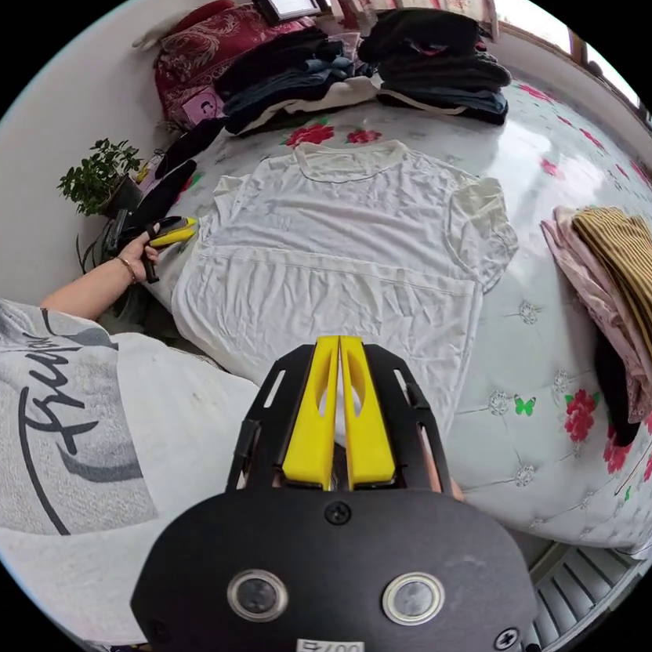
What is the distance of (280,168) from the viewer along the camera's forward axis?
447mm

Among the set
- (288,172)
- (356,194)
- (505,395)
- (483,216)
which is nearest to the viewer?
(505,395)

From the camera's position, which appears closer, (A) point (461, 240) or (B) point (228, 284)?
(A) point (461, 240)

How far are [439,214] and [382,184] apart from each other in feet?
0.41

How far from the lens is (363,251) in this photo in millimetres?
329

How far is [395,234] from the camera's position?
0.32m

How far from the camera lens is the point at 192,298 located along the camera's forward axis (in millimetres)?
405

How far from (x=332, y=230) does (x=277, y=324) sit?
18.1 centimetres

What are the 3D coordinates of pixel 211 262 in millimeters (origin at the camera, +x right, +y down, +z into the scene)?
(-238, -135, 418)

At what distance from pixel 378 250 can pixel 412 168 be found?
213 millimetres

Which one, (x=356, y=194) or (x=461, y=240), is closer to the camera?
(x=461, y=240)

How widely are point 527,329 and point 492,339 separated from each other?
0.06 metres

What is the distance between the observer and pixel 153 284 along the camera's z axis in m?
0.50

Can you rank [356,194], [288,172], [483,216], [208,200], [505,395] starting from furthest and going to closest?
[208,200] → [288,172] → [356,194] → [483,216] → [505,395]

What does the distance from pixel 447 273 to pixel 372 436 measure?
29.1cm

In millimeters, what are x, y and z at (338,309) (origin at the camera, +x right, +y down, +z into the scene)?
(17, -23, 312)

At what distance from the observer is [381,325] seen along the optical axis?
28.9 centimetres

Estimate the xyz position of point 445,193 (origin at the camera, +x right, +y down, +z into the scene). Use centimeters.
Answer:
(20.8, -23.8, 31.6)

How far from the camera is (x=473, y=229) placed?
0.29 m

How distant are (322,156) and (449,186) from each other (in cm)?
28.9

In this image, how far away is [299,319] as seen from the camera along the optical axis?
1.064 ft

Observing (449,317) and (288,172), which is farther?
(288,172)

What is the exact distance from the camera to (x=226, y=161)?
569 mm
